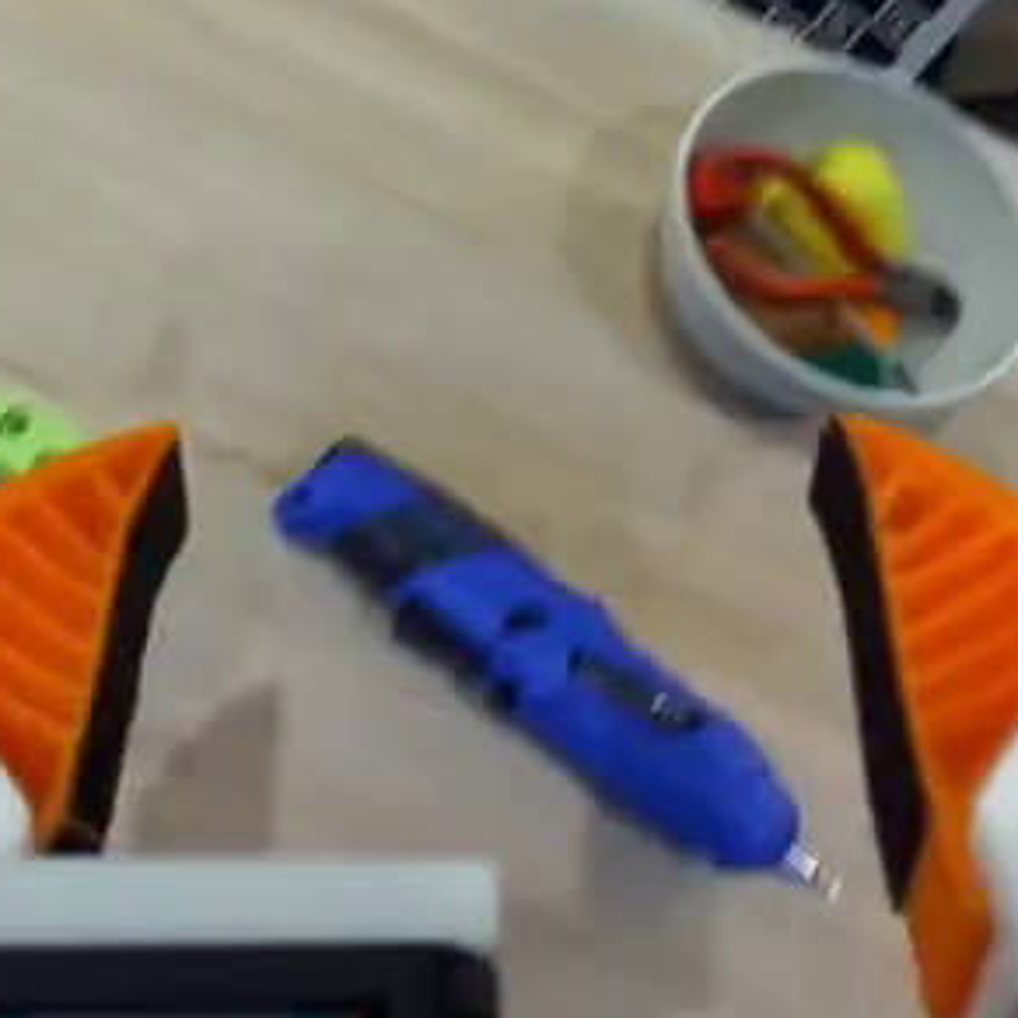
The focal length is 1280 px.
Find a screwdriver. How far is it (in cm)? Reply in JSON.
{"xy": [547, 652], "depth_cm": 42.0}
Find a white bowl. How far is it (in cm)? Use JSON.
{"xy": [862, 239], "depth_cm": 49.6}
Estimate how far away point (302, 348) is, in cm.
48.7
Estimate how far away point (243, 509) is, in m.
0.46
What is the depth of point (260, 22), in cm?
54.2
